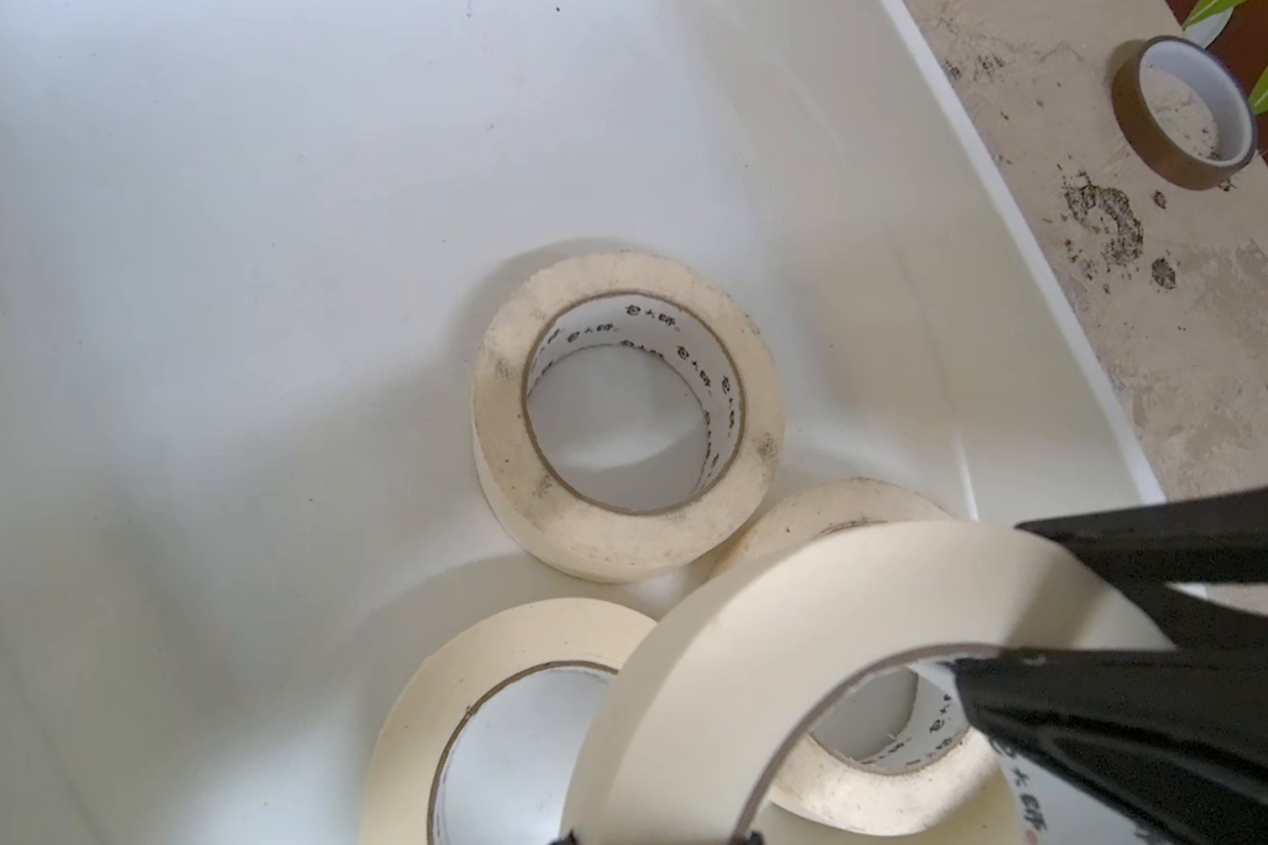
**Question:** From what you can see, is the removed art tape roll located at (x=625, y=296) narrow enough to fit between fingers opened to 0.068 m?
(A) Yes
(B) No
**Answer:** B

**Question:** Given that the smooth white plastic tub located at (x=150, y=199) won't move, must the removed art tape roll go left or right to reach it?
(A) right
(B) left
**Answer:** B

